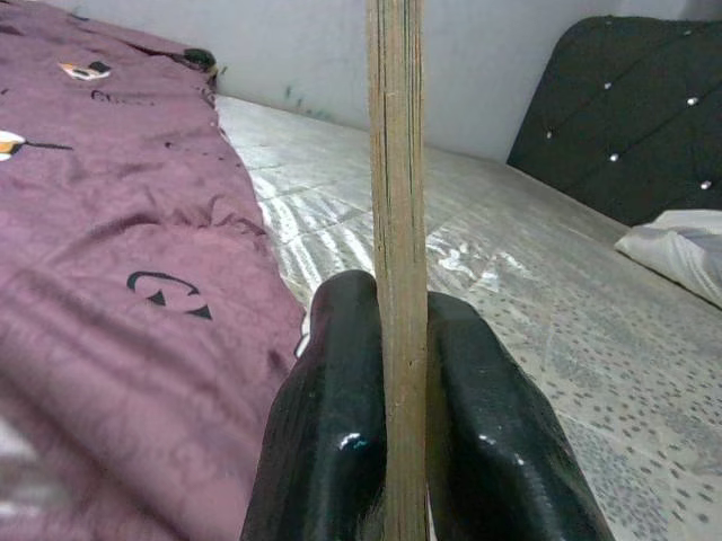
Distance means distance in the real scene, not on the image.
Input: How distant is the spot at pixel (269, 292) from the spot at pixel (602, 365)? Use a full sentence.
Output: The estimated distance from the spot at pixel (269, 292) to the spot at pixel (602, 365) is 33.5 centimetres.
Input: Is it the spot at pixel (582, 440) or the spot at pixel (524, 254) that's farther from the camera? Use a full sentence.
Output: In terms of distance to the camera, between the spot at pixel (582, 440) and the spot at pixel (524, 254) the larger belongs to the spot at pixel (524, 254).
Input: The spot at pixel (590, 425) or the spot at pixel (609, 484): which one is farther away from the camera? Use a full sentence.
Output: Between the spot at pixel (590, 425) and the spot at pixel (609, 484), the greater distance from the camera belongs to the spot at pixel (590, 425).
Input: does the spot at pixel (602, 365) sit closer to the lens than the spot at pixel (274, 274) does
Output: no
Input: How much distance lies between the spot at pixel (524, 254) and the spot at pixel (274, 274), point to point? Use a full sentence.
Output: distance from the spot at pixel (524, 254) to the spot at pixel (274, 274) is roughly 48.7 centimetres
